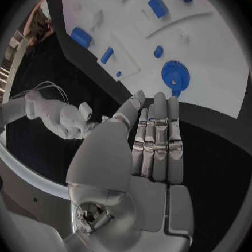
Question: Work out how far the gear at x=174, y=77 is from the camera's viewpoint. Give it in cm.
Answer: 12

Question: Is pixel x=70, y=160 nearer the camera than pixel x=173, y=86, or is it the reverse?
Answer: pixel x=173, y=86

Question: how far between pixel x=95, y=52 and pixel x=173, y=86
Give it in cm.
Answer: 27

